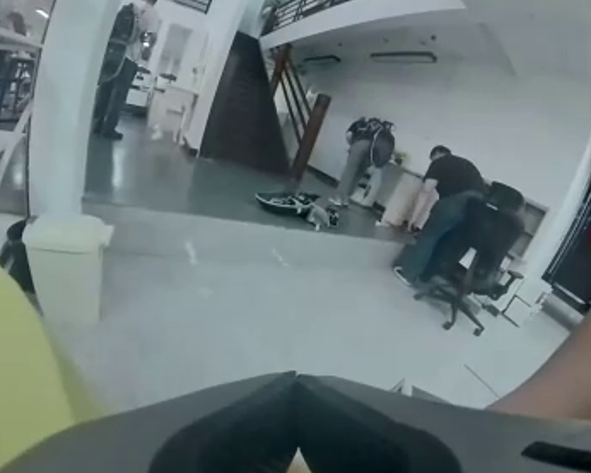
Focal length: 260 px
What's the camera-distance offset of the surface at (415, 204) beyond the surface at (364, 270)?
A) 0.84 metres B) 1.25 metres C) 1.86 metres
A
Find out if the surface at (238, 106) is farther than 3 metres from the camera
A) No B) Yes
B
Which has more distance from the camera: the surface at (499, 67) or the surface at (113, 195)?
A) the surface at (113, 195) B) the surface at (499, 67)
B
